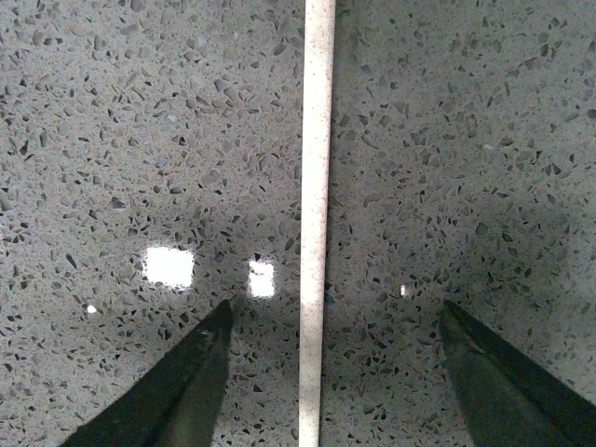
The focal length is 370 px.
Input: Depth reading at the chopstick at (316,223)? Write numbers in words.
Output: Ninety-five millimetres
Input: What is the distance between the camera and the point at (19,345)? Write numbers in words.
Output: One hundred seven millimetres
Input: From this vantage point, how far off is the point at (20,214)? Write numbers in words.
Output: One hundred one millimetres
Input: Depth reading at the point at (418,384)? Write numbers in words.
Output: One hundred four millimetres
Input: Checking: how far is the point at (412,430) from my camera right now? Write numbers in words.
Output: One hundred seven millimetres
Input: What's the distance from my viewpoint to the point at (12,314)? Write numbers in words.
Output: One hundred six millimetres
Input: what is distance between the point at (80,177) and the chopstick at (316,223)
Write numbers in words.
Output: Sixty-four millimetres
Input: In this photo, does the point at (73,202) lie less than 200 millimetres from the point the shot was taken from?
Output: Yes
